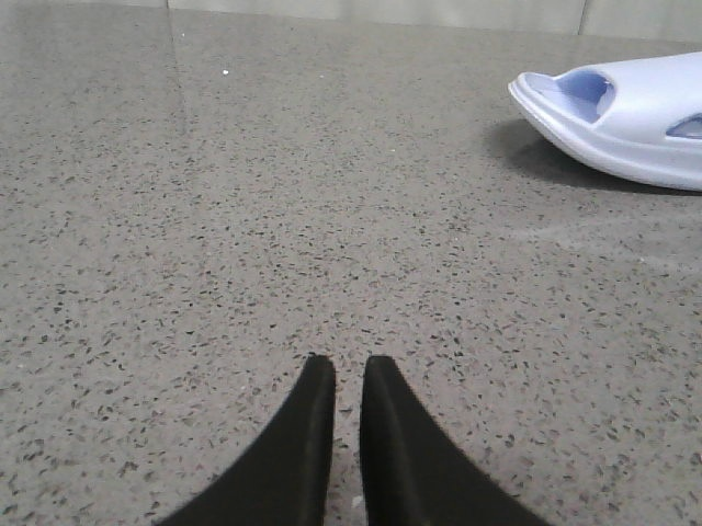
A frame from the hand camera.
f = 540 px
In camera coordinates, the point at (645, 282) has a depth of 22.9 centimeters.
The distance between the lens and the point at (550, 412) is 16.9 centimeters.
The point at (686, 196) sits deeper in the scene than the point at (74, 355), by 11.9 centimeters.
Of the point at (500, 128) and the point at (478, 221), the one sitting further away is the point at (500, 128).
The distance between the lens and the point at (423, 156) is 31.4 centimeters.
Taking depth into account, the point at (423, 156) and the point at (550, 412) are 17.9 centimeters apart.
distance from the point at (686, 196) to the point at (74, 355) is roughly 30.0 centimeters
